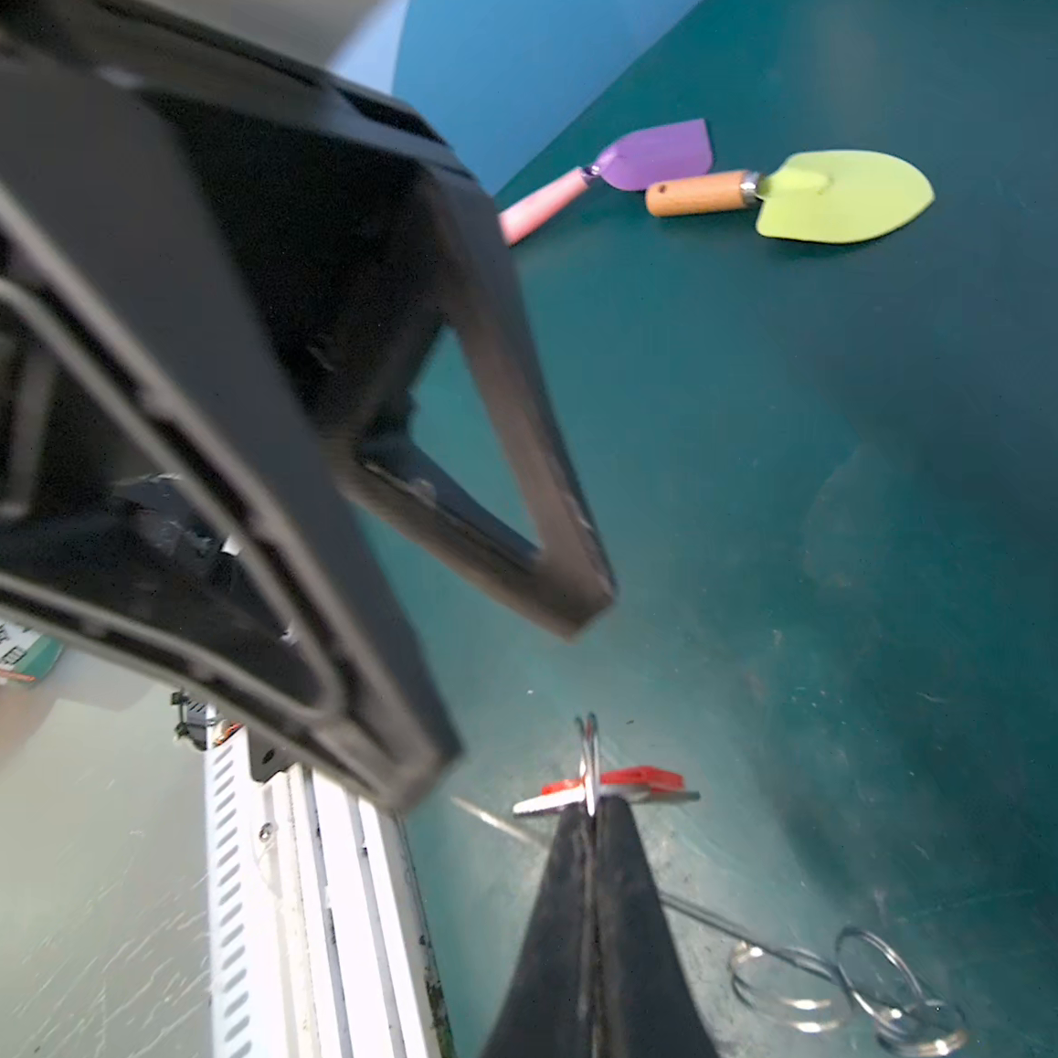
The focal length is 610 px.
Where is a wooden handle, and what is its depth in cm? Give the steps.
Pixel: (706, 194)
Edges: (646, 200), (742, 189)
Apparent size = sqrt((742 - 646)^2 + (200 - 189)^2) = 97 px
Real size ≈ 7.1 cm
Depth = focal length * real size / apparent size = 610 * 7.1 / 97 = 44.6 cm
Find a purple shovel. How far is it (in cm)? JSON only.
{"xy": [664, 152], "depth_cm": 48.1}
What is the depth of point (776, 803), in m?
0.257
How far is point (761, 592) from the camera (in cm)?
30.2
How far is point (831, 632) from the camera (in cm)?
27.8
